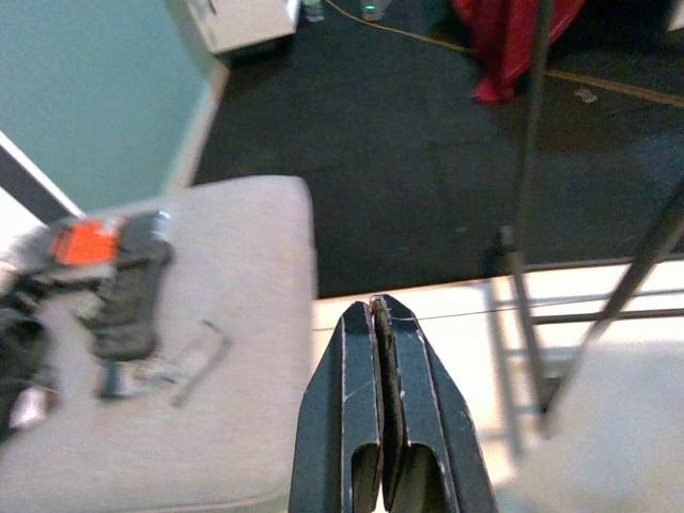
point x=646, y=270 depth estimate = 38.7 cm
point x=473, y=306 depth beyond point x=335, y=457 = 86.3 cm
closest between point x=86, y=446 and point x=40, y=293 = point x=86, y=446
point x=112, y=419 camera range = 56.5 cm
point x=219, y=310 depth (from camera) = 63.4 cm
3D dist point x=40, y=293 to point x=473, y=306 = 81.3 cm
